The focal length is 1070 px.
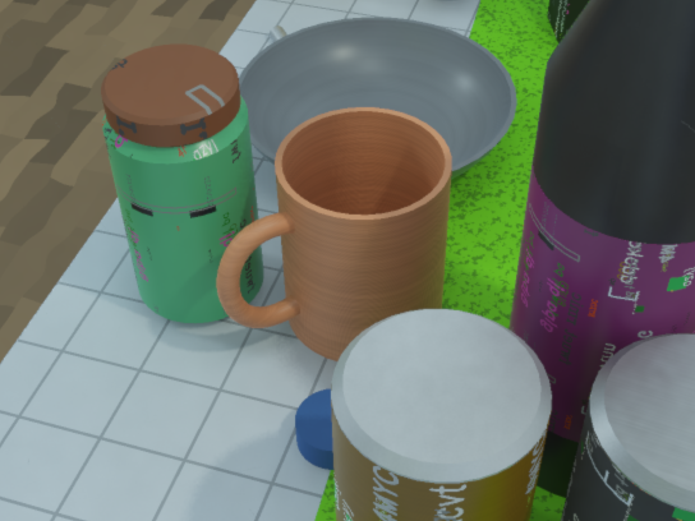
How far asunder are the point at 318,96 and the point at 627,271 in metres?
0.328

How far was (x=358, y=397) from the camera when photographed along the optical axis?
0.351 metres

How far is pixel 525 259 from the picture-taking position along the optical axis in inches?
15.45

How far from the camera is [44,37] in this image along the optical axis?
208.5 centimetres

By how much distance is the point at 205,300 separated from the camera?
19.96 inches

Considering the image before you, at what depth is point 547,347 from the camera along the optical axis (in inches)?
15.68

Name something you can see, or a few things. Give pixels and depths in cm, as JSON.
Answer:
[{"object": "mug", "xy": [345, 250], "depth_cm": 45.2}, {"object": "jar", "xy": [182, 175], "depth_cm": 45.3}, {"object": "can", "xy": [681, 494], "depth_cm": 32.4}, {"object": "bowl", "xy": [381, 77], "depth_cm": 65.4}]

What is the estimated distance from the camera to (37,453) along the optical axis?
47.1 cm

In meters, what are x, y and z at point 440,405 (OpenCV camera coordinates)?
(0.030, 0.047, 0.348)

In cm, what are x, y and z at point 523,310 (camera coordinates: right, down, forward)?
(6.7, 1.9, 40.6)

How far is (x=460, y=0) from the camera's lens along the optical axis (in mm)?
736

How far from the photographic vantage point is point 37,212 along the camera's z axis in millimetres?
1719

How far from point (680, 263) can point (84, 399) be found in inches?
10.97
